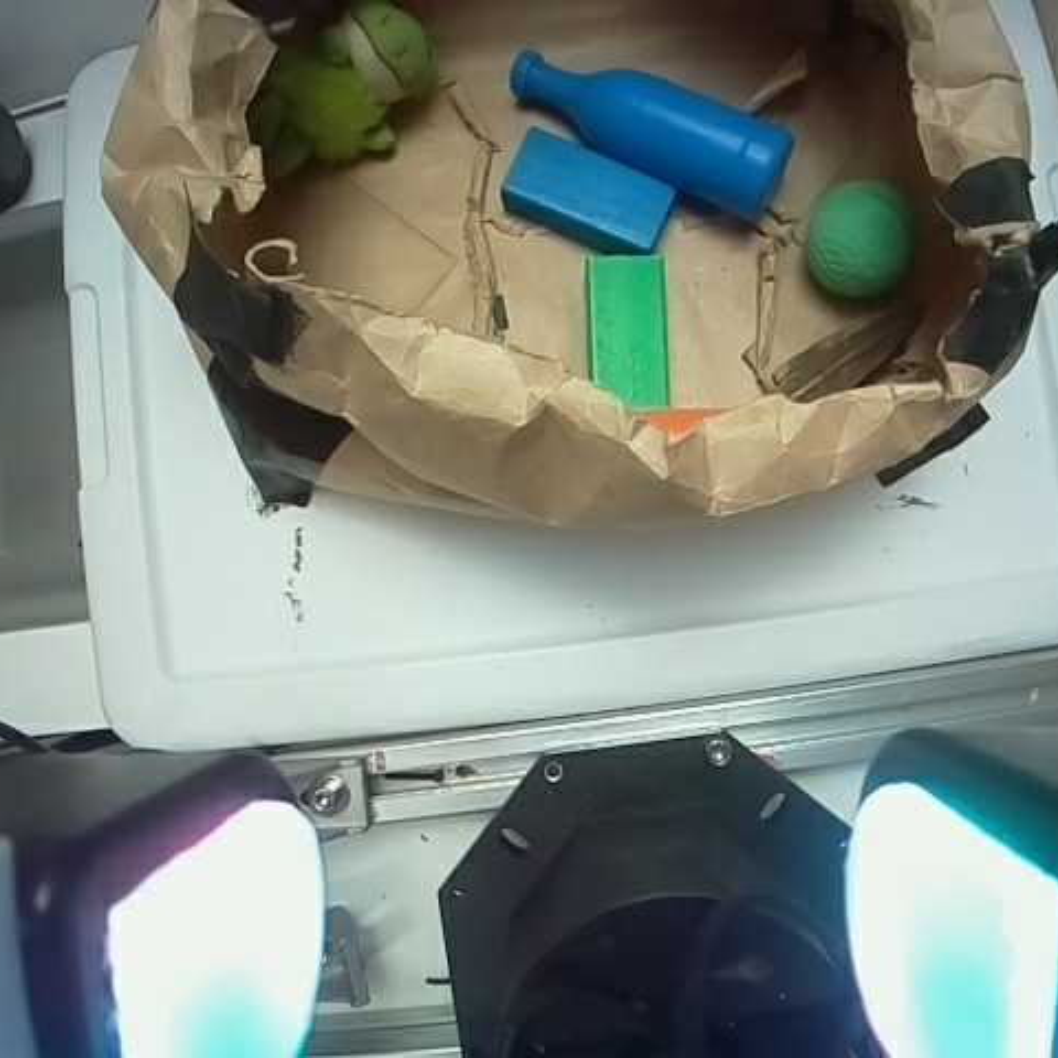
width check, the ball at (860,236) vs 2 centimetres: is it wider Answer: Yes
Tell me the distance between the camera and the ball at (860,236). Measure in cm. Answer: Around 24.8 centimetres
